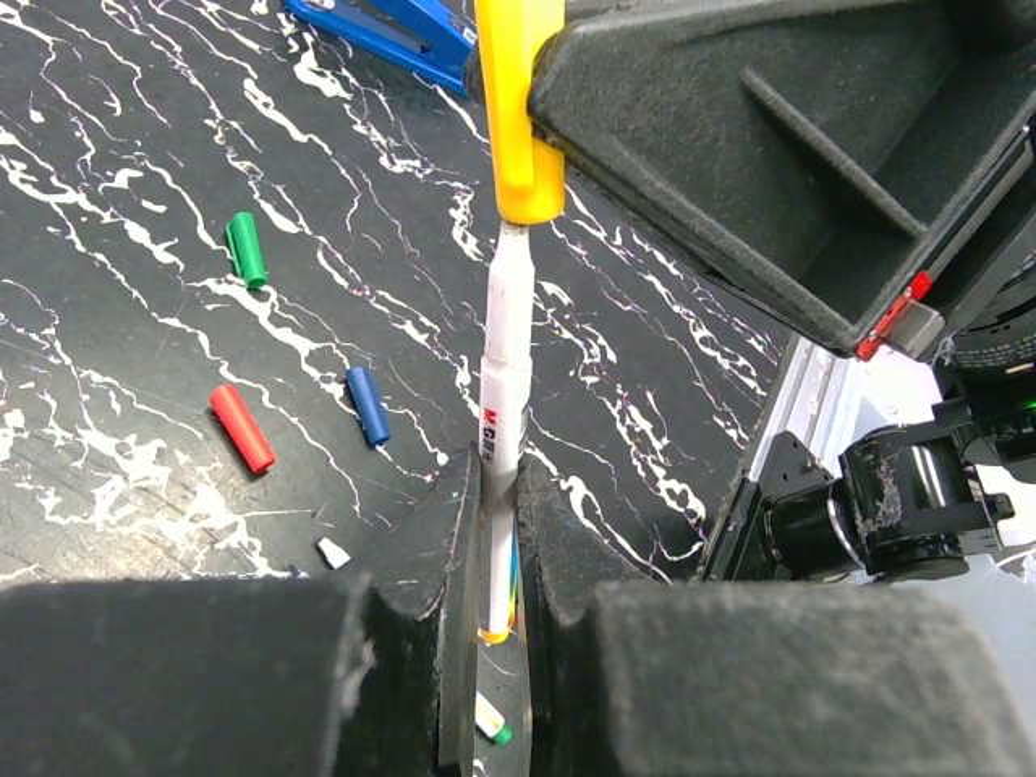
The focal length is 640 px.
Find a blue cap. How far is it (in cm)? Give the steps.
Location: (358, 376)
Edges: (355, 368), (381, 442)
Span in the image = sqrt((381 - 355)**2 + (442 - 368)**2) = 78 px
Actual span ~ 4.2 cm
Distance = focal length * actual span / span in the image = 640 * 4.2 / 78 = 34.5 cm
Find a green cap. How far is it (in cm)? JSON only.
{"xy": [243, 238], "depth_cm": 33.3}
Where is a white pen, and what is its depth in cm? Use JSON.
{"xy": [505, 387], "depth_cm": 12.2}
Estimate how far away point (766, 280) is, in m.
0.11
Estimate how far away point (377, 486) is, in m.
0.33
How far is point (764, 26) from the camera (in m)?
0.09
